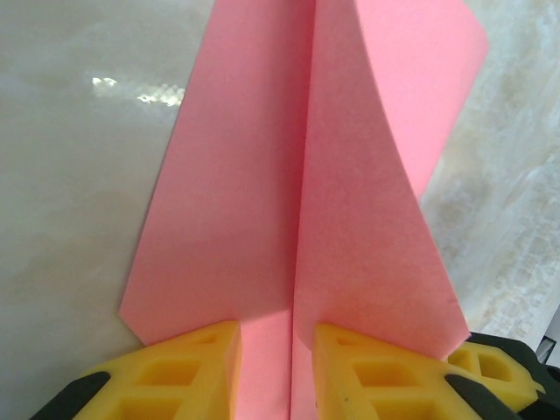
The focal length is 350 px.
- viewer distance to the surface at (x=170, y=348): 7.3 cm
- camera depth of the surface at (x=200, y=305): 7.9 cm
- the surface at (x=361, y=56) camera distance: 7.1 cm
- the surface at (x=376, y=147) z-depth: 7.3 cm
- spatial distance the surface at (x=376, y=147) to the surface at (x=361, y=56): 1.9 cm
